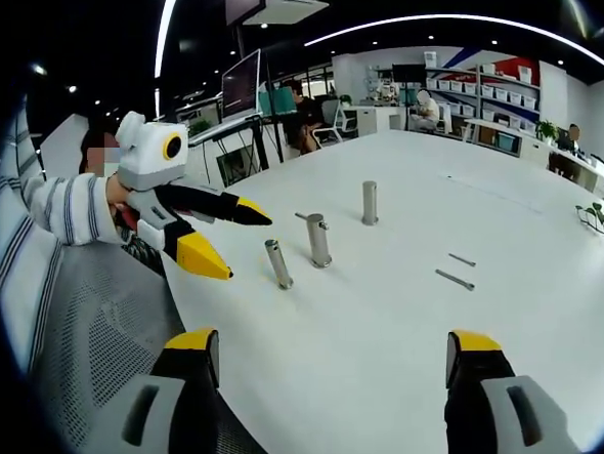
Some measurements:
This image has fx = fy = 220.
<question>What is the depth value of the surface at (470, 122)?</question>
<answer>~184.9 centimetres.</answer>
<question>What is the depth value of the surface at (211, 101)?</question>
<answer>~449.1 centimetres.</answer>
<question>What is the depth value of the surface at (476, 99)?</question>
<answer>~293.1 centimetres.</answer>
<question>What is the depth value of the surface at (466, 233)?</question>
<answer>~25.5 centimetres.</answer>
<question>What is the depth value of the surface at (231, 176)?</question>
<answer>~246.9 centimetres.</answer>
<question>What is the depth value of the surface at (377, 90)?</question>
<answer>~384.2 centimetres.</answer>
